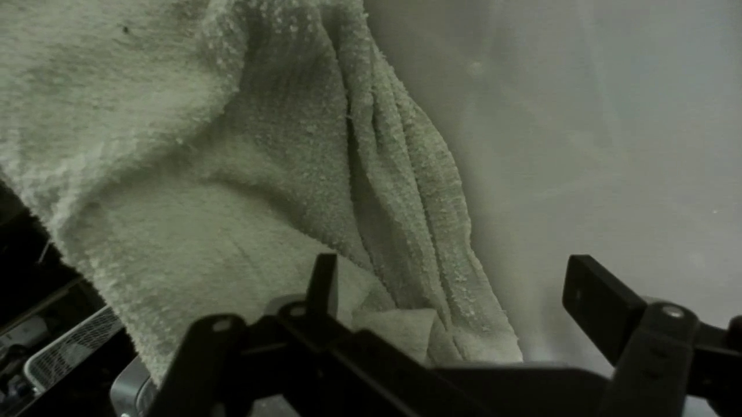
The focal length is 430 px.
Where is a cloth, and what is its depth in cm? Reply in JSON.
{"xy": [222, 145], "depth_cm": 17.2}
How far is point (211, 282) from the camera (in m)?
0.165
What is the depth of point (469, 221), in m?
0.209
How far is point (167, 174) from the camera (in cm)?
15.5
